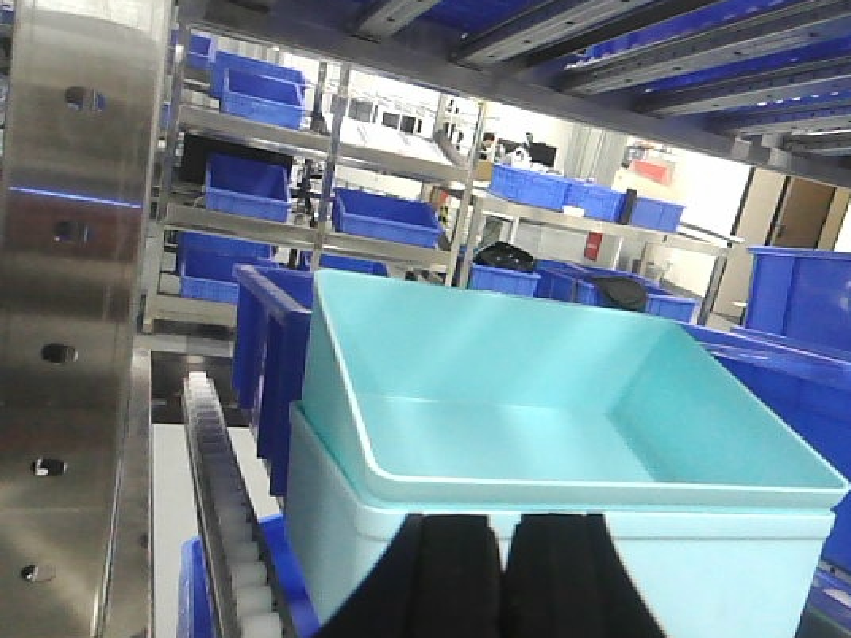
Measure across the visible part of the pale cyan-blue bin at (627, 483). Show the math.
Physical span ≈ 35.5 cm
Opposite edges: (295, 439), (830, 511)
Span in the image = √((830 − 295)² + (511 − 439)²) = 540 px
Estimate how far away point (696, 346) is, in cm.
68.2
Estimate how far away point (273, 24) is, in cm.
93.3
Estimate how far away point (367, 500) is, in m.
0.401
